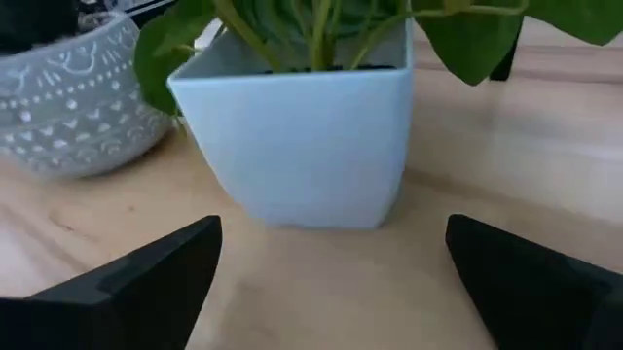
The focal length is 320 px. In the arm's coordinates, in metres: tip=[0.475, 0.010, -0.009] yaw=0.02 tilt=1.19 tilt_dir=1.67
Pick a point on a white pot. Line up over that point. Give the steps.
White pot: pixel (296, 136)
Going straight down, the gripper lands at: (345, 251)
Gap right in the picture ≈ -0.009 m
Gap up in the picture ≈ 0.010 m
Picture right, in the arm's axes = (cos(yaw), sin(yaw)) = (cos(0.02), sin(0.02)) = (1.000, 0.020)
Picture up, in the arm's axes = (-sin(yaw), cos(yaw)) = (-0.020, 1.000)
Move = gap right × picture right + gap up × picture up = -0.009 × (1.000, 0.020) + 0.010 × (-0.020, 1.000) = (-0.009, 0.010) m
New position = tip + move = (0.475, 0.010) + (-0.009, 0.010) = (0.466, 0.020) m
Length of the move = √((-0.009)² + 0.010²) = 0.013 m
Lined up before the move (within 0.02 m)? 0.013 < 0.02, so yes
